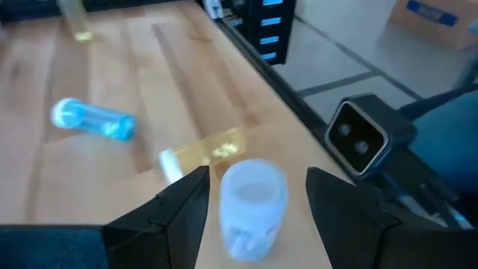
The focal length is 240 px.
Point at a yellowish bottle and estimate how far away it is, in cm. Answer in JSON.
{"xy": [73, 12], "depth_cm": 30.0}
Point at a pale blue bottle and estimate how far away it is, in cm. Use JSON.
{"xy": [80, 116], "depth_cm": 20.4}
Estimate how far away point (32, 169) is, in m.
0.188
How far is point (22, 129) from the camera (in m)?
0.217
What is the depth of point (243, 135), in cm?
21.4
